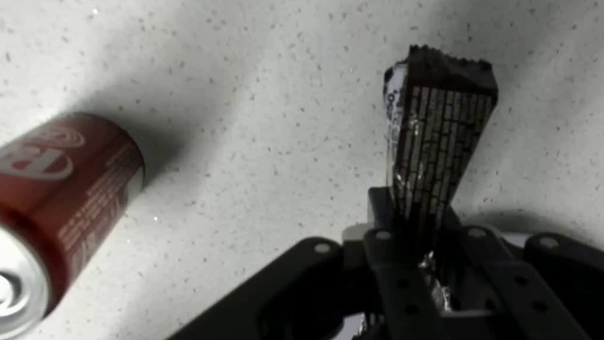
- I want to know how far the dark bar at [442, 138] is from the camera. Report lengths in inches.
- 4.9 inches
- Estimate the camera's range to the point at [556, 311]. Report lengths in inches.
- 3.3 inches
- Out of the point at [244, 220] and the point at [491, 289], which is closer in?
- the point at [491, 289]
- Under 20 inches from the camera, the point at [139, 167]?
- yes
- What's the range from the camera to the point at [559, 37] (inches)?
- 8.6 inches
- What's the camera's distance to the point at [357, 63] (inches)?
- 8.7 inches
- Tell me the distance from the viewpoint to the point at [233, 117]. Report lengths in inches.
- 9.0 inches
